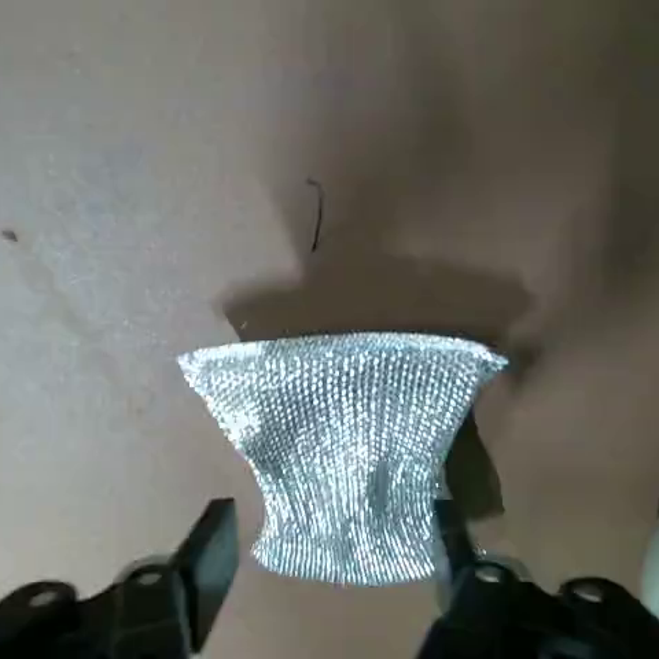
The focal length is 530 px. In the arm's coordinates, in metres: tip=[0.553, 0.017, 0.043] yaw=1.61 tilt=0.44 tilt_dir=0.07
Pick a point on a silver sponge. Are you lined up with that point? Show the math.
Silver sponge: pixel (353, 455)
Where the gripper would land: (339, 477)
Gap right in the image: about 0.004 m
Gap up in the image: about 0.009 m
Image right, in the arm's axes = (cos(yaw), sin(yaw)) = (cos(1.61), sin(1.61)) = (-0.039, 0.999)
Image up, in the arm's axes = (-sin(yaw), cos(yaw)) = (-0.999, -0.039)
Move = gap right * image right + gap up * image up = 0.004 * (-0.039, 0.999) + 0.009 * (-0.999, -0.039) = (-0.009, 0.004) m
Goal = tip + move = (0.553, 0.017) + (-0.009, 0.004) = (0.544, 0.021) m
Length of the move = sqrt((-0.009)^2 + 0.004^2) = 0.010 m
Lined up (within 0.02 m)? 0.010 < 0.02, so yes
